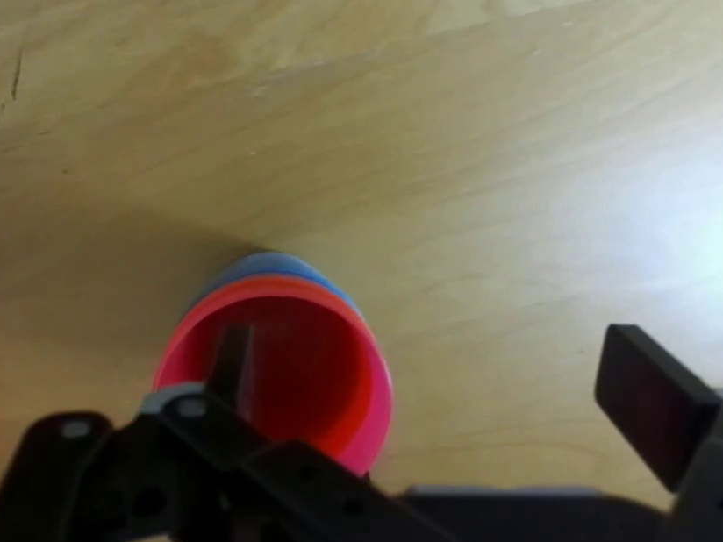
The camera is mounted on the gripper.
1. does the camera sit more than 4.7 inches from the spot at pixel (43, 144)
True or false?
true
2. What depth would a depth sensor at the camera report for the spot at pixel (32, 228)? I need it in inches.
11.5 inches
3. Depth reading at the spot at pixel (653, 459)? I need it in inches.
5.5 inches
